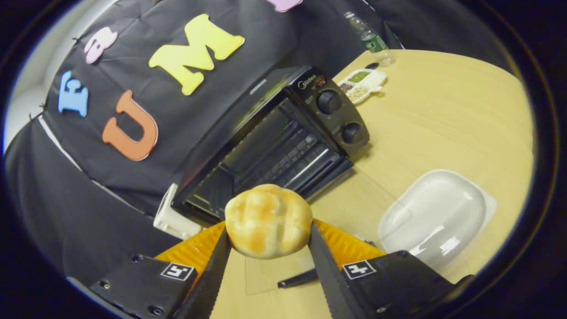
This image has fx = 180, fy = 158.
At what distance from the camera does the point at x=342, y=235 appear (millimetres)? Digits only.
109
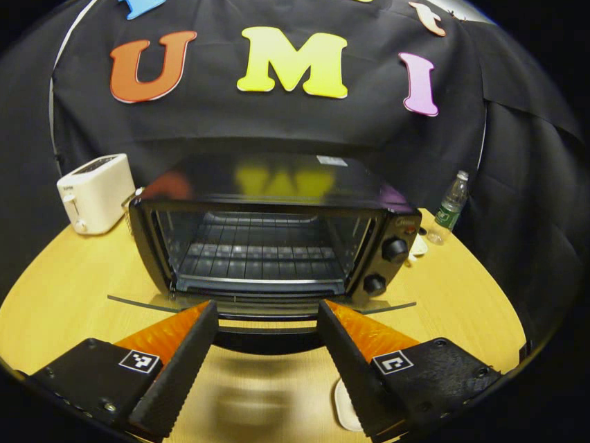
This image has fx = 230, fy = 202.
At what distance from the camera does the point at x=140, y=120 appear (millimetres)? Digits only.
491
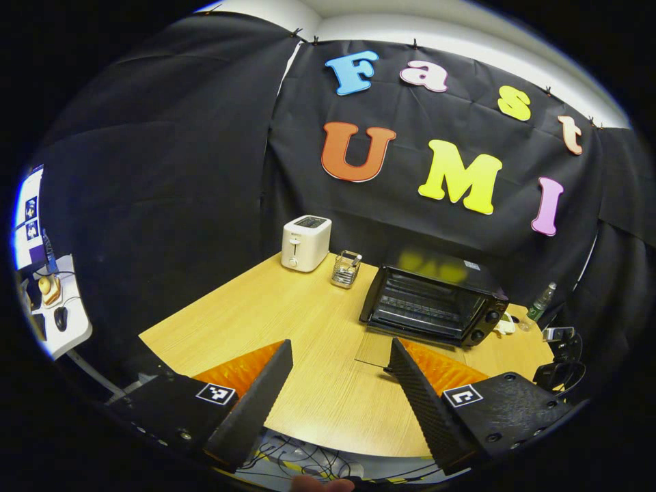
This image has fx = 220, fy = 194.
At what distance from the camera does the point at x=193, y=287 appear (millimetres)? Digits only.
829
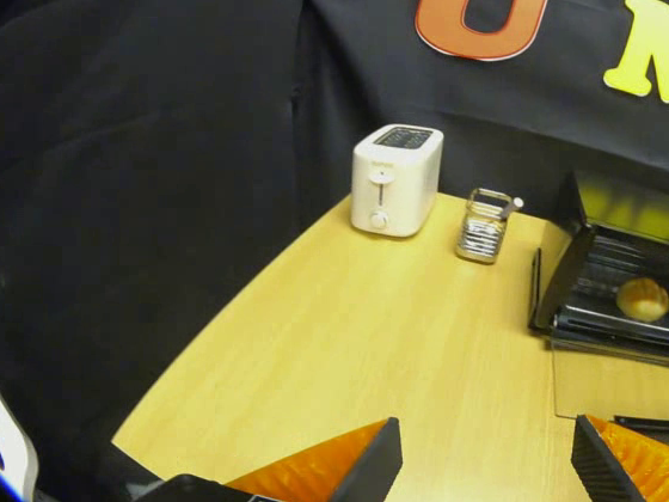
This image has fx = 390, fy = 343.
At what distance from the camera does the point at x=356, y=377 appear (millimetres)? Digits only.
397
